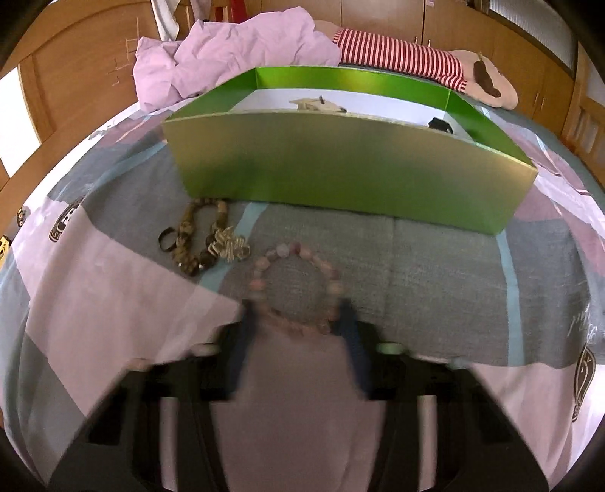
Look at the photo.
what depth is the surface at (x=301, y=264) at The depth is 140 millimetres.
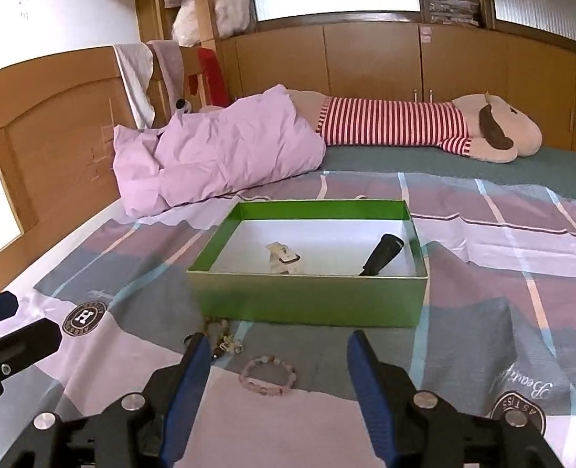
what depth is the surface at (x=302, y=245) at The depth is 521 millimetres.
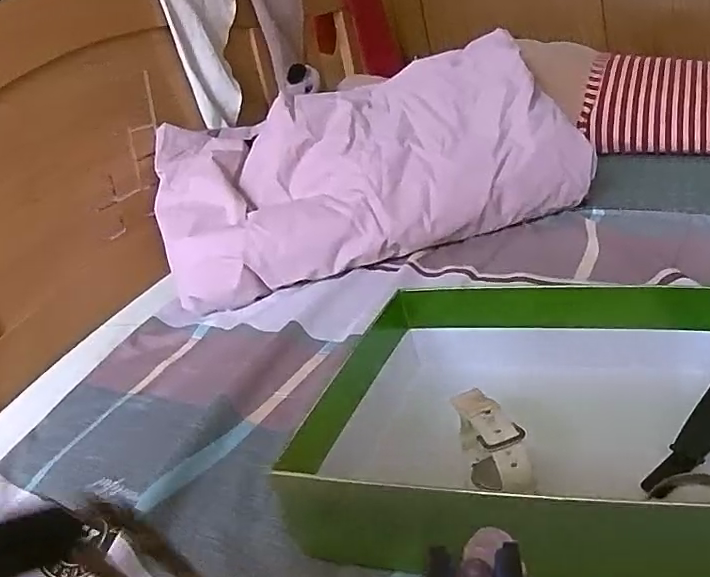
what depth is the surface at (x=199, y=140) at The depth is 817 millimetres.
